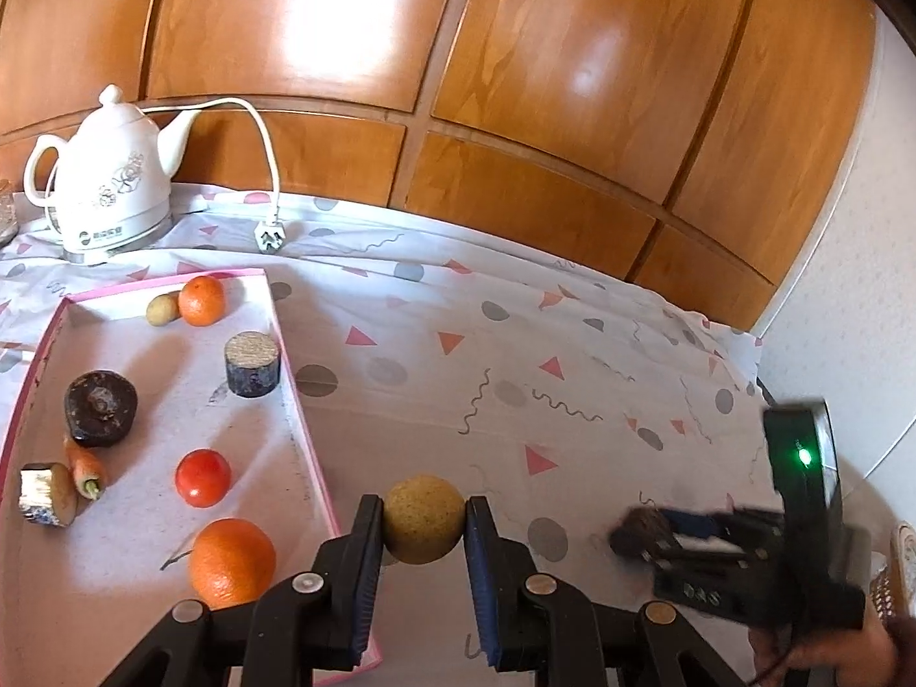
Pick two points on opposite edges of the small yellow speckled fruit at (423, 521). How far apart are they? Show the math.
Actual size ~ 2.6 cm
Edges: (423, 475), (423, 563)
Apparent size = 563 - 475 = 88 px
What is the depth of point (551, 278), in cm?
50.2
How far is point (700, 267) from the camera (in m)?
0.538
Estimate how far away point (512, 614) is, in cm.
6.8
